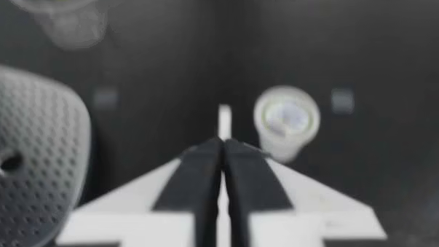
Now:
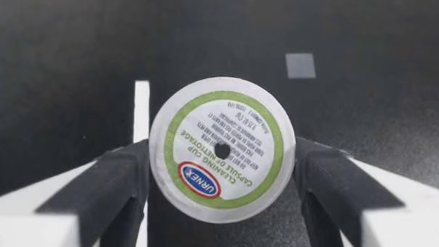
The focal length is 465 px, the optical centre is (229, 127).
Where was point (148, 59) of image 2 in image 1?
[229, 89]
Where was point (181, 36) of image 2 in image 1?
[253, 74]
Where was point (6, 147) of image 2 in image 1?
[126, 146]
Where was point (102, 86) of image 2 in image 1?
[195, 107]
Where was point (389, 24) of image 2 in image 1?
[411, 71]
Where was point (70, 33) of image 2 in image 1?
[173, 69]
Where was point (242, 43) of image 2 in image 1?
[299, 81]
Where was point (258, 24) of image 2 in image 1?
[310, 67]
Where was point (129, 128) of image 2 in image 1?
[215, 137]
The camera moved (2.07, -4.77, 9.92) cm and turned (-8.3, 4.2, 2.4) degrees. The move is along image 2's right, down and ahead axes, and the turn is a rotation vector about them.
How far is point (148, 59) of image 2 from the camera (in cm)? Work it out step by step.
Same point in image 1: (229, 89)
Lens distortion: small
Corrected for the turn = (229, 89) rotated by (8.3, -4.2, -2.4) degrees = (191, 20)
Parallax in x = 191 - 148 = 43 px
Pixels from centre = 191 - 229 = -38 px
Depth = (focal length · move right - pixels from centre · move ahead) / parallax = (465 · 2.07 - (-38) · 9.92) / 43 = (962.55 - (-376.96)) / 43 = 1339.51 / 43 = 31.2 cm
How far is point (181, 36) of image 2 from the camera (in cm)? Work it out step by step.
Same point in image 1: (253, 74)
Lens distortion: small
Corrected for the turn = (253, 74) rotated by (8.3, -4.2, -2.4) degrees = (215, 4)
Parallax in x = 215 - 181 = 34 px
Pixels from centre = 215 - 229 = -14 px
Depth = (focal length · move right - pixels from centre · move ahead) / parallax = (465 · 2.07 - (-14) · 9.92) / 34 = (962.55 - (-138.88)) / 34 = 1101.43 / 34 = 32.4 cm
